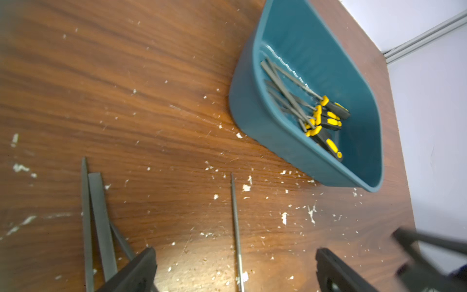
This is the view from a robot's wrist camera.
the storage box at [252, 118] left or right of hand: Right.
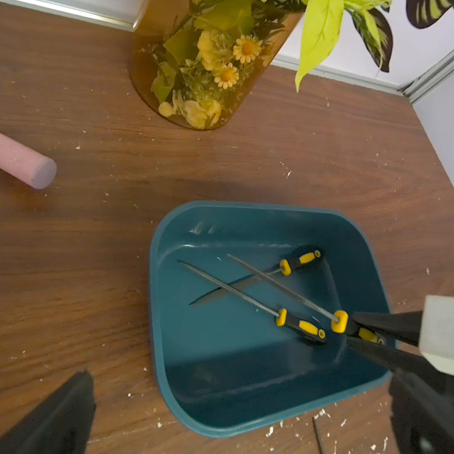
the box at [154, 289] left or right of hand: Left.
